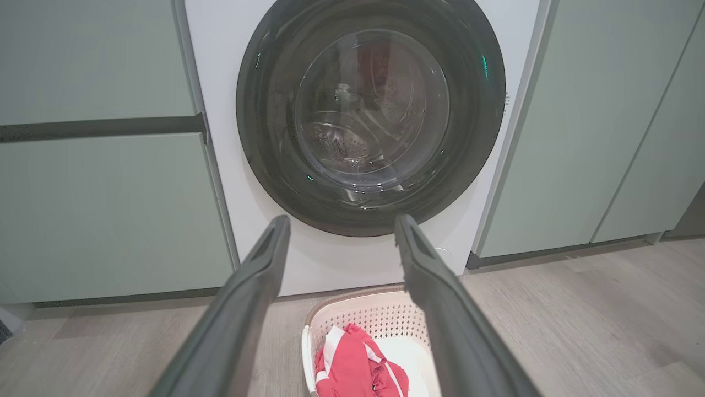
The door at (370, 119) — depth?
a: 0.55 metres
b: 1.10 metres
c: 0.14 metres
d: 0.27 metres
a
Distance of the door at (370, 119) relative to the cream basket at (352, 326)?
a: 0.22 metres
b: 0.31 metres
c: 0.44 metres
c
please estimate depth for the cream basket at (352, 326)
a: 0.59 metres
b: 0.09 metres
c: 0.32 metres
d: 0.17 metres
a
